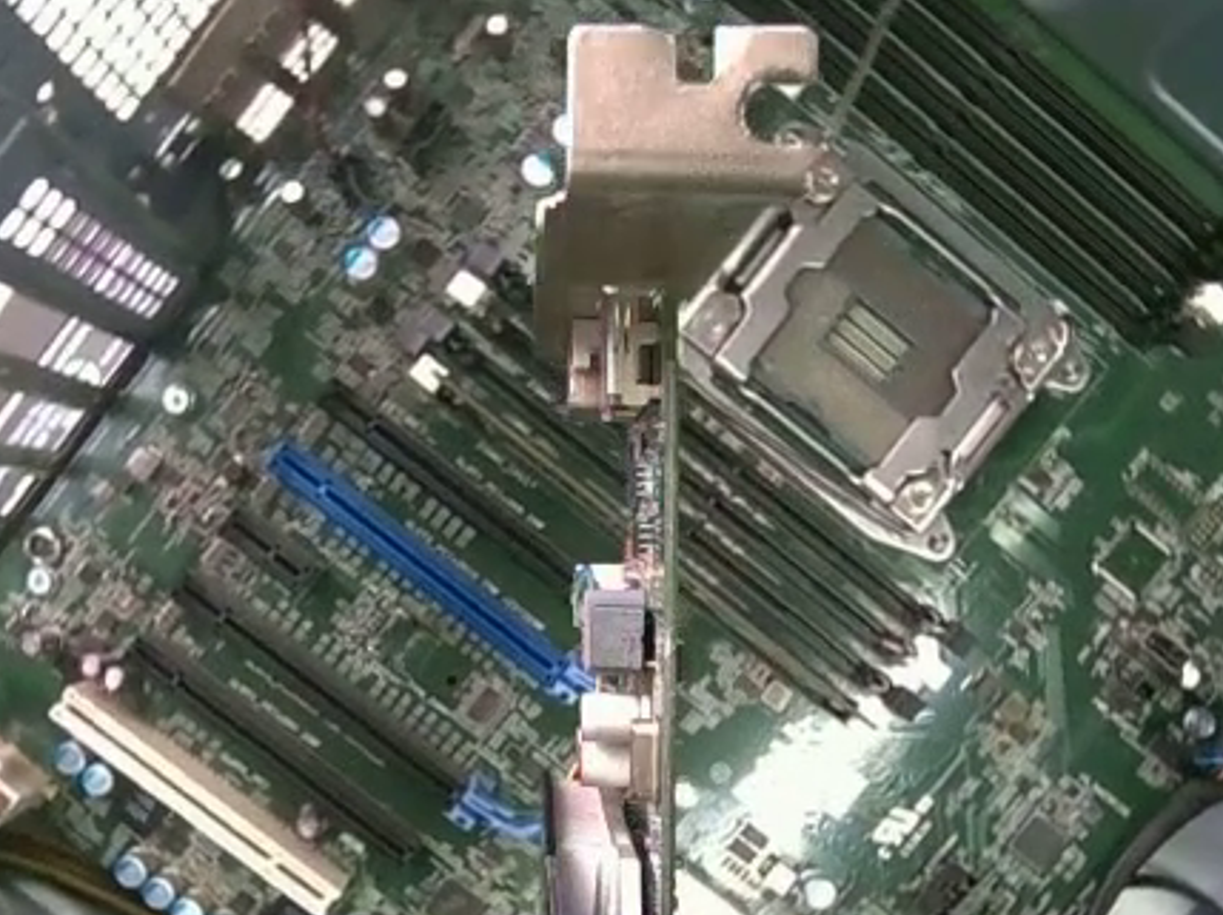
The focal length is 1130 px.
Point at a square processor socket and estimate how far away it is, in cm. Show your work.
Pixel: (865, 340)
Endpoints: (784, 471), (977, 239)
Apparent size = √((977 − 784)² + (471 − 239)²) = 302 px
Actual size ≈ 7.8 cm
Distance = focal length × actual size / apparent size = 1130 × 7.8 / 302 = 29.2 cm
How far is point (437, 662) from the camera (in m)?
0.292
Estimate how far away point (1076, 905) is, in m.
0.301
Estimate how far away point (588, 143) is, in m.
0.105
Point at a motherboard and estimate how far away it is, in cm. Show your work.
Pixel: (275, 634)
Endpoints: (249, 203), (1110, 851)
Apparent size = √((1110 − 249)² + (851 − 203)²) = 1078 px
Actual size ≈ 28.3 cm
Distance = focal length × actual size / apparent size = 1130 × 28.3 / 1078 = 29.7 cm
